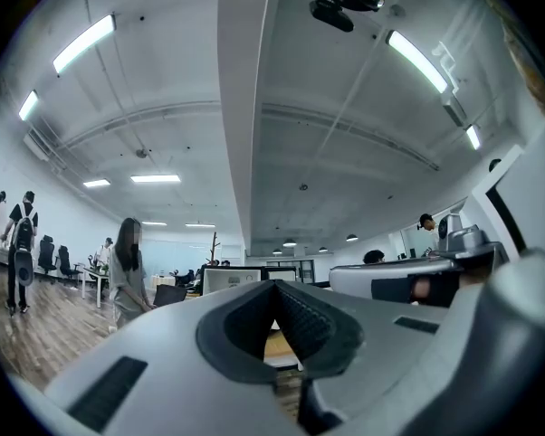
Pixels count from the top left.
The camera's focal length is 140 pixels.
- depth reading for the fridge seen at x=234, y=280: 1.00 m
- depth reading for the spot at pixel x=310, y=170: 3.15 m
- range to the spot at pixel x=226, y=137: 0.94 m
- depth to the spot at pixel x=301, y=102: 1.62 m
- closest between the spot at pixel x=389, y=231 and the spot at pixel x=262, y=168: the spot at pixel x=262, y=168
